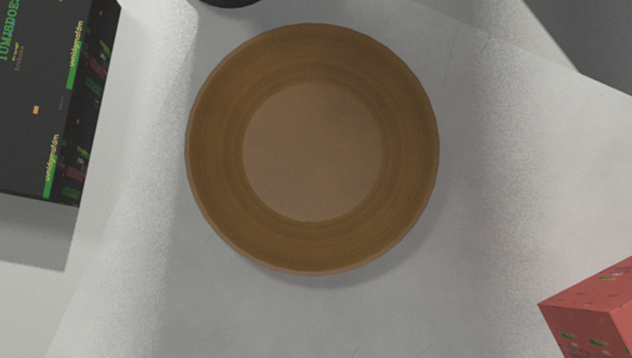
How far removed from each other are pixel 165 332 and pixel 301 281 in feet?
0.299

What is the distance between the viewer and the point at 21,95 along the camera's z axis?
570 millimetres

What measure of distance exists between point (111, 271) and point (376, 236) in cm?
16.9

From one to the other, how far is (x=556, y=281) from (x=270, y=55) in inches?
9.03

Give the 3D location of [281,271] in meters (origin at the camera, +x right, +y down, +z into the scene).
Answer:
(-0.021, 0.056, 0.610)

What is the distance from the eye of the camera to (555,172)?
0.641 metres

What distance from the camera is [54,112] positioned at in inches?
22.39

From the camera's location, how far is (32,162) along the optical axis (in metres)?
0.566

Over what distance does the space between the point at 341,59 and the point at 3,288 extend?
25.7 centimetres

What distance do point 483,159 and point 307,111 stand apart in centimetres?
11.6

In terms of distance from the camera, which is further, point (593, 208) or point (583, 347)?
point (593, 208)

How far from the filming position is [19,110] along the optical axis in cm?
56.9

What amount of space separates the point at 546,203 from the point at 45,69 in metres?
0.318

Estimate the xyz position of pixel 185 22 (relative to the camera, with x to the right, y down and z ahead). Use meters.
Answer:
(-0.084, -0.101, 0.650)

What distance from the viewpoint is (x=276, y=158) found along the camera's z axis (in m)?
0.637

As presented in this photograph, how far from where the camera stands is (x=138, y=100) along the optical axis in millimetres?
644

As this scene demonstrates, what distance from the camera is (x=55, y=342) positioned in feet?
2.064

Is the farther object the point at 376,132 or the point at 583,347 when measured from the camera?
the point at 376,132

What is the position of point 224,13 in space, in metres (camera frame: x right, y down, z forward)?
(-0.059, -0.107, 0.650)

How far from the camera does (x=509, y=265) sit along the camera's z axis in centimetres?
63.5
